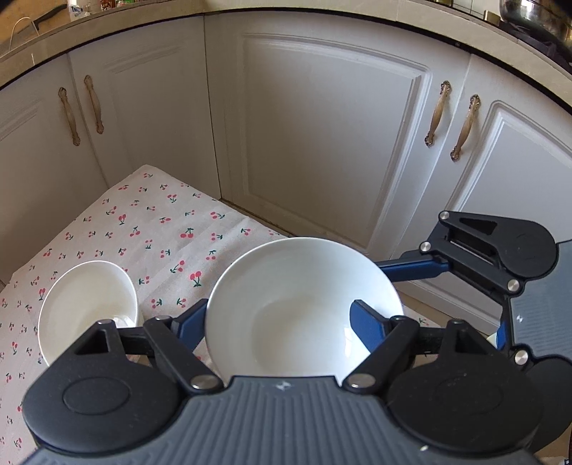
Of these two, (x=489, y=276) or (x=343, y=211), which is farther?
(x=343, y=211)

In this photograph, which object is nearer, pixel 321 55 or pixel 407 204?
pixel 321 55

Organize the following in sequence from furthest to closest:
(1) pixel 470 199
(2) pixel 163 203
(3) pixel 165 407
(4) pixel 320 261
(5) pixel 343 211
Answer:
(5) pixel 343 211, (1) pixel 470 199, (2) pixel 163 203, (4) pixel 320 261, (3) pixel 165 407

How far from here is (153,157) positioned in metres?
0.628

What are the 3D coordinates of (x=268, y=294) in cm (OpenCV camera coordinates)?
(-0.9, 3.4, 16.3)

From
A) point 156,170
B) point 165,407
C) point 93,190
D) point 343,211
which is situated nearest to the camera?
point 165,407

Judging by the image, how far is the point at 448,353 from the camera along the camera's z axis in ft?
0.206

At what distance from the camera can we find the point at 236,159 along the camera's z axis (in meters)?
0.811

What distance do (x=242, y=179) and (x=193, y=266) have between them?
2.126 feet

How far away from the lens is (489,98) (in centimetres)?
30.3

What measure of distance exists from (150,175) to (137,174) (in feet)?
0.080

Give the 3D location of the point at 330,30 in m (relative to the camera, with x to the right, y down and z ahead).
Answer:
(0.092, -0.408, 0.393)

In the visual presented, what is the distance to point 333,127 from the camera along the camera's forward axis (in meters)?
0.554

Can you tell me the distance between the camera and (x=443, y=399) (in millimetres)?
46

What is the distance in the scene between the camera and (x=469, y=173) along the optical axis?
0.417m

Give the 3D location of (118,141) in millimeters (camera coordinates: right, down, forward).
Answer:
(-387, -232, 509)

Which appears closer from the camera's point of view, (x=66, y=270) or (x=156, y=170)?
(x=66, y=270)

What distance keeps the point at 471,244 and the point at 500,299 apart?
0.145 feet

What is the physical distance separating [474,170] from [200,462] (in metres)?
0.564

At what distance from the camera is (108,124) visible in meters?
0.459

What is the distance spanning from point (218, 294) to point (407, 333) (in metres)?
0.097

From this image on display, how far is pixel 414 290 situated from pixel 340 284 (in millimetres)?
668

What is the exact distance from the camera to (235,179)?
87.9 centimetres
